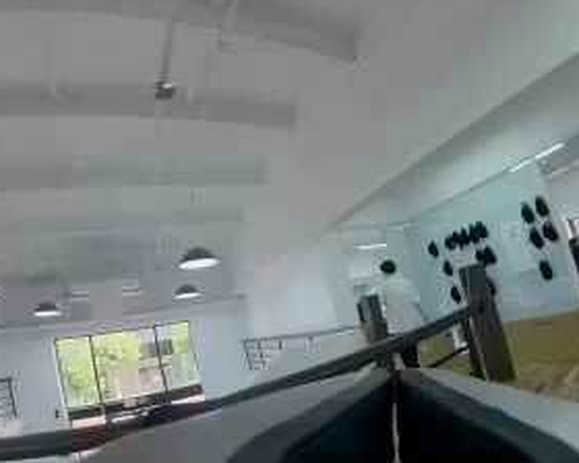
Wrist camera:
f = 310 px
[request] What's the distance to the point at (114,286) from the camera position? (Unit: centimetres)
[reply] 591.2 cm, roughly.
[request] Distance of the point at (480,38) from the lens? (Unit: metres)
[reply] The point at (480,38) sits about 1.554 m away.
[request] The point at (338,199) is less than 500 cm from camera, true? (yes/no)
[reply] yes
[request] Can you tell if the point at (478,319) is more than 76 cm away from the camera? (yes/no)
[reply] yes
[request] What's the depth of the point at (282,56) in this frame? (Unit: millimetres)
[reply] I'd estimate 3052 mm.
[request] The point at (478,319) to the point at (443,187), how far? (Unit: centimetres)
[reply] They're about 275.9 cm apart.
